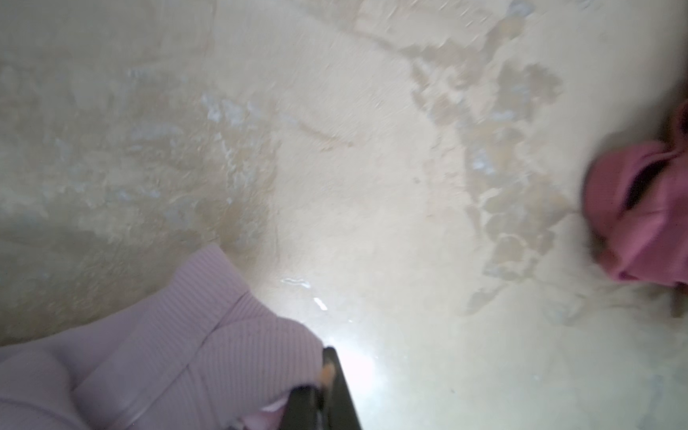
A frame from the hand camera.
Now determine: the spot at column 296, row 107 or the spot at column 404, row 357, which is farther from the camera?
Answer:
The spot at column 404, row 357
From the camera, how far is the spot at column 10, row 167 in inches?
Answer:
About 4.1 inches
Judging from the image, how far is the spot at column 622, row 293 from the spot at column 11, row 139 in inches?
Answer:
About 16.7 inches
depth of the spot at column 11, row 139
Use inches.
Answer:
About 4.0 inches
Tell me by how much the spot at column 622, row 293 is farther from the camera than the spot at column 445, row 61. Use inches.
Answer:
About 3.1 inches
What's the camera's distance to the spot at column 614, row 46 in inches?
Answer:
About 9.1 inches
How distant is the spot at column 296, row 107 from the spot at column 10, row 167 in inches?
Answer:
About 5.2 inches
